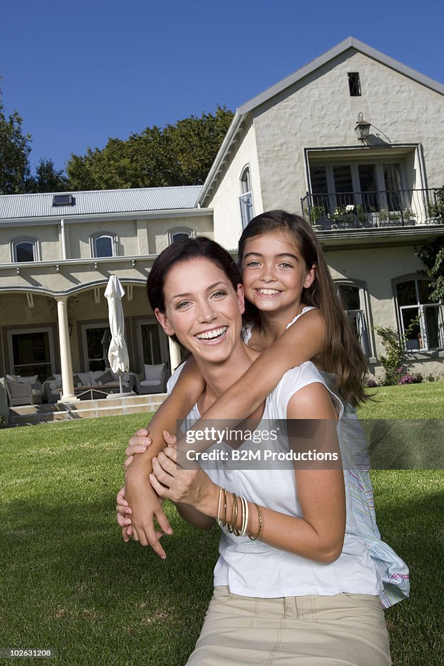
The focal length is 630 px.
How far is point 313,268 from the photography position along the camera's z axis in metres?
2.26

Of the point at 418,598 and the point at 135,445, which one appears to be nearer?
the point at 135,445

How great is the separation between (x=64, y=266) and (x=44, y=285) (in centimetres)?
71

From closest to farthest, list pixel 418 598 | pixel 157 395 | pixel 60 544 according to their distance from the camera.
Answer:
pixel 418 598, pixel 60 544, pixel 157 395

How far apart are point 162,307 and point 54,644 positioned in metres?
2.09

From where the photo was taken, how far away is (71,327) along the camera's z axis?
20956 millimetres

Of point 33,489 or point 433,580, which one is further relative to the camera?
point 33,489

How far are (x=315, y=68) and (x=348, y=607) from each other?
18.4 m

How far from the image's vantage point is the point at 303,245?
224 cm

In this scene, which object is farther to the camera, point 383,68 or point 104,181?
point 104,181

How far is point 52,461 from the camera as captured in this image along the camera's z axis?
7.94 meters

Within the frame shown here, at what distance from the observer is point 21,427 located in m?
12.8

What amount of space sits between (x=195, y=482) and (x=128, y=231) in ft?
72.0

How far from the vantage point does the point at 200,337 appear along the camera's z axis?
1825 millimetres

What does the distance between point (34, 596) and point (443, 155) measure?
698 inches

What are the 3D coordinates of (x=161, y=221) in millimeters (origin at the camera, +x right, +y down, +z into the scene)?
(-2167, -3993, 22704)

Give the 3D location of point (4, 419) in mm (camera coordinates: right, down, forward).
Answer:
(-4736, 1896, 13768)

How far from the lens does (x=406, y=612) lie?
3.20 meters

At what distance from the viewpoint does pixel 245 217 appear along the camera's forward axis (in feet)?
62.5

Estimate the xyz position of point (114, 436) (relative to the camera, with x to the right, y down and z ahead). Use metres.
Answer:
(-1.62, 1.56, 9.50)

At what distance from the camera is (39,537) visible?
16.1 ft

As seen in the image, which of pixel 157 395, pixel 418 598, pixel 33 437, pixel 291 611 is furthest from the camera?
pixel 157 395

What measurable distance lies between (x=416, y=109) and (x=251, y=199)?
17.9 feet
